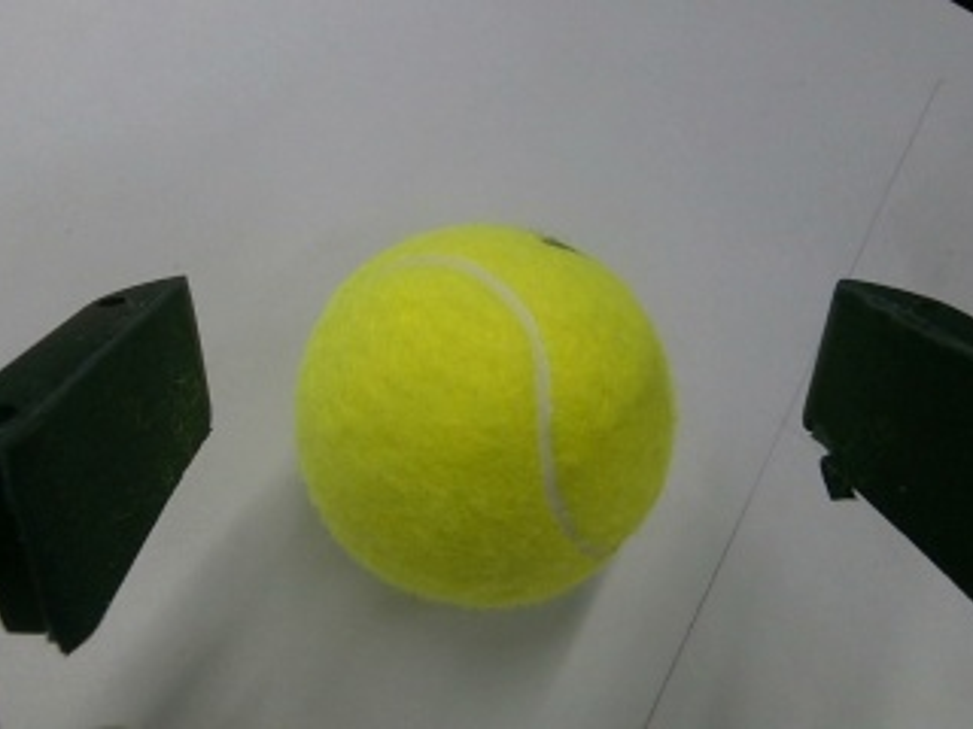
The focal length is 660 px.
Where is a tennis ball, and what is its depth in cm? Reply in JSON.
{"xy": [484, 408], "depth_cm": 8.7}
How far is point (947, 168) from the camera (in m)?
0.236
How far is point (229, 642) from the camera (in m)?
0.123
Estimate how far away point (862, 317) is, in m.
0.083
